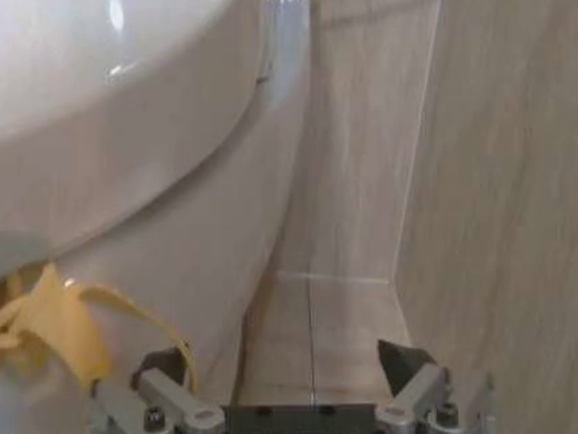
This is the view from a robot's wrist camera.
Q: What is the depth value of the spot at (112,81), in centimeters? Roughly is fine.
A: 17cm
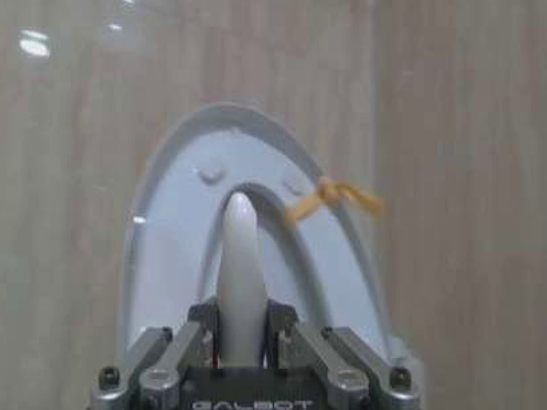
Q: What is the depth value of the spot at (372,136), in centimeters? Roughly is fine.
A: 115cm
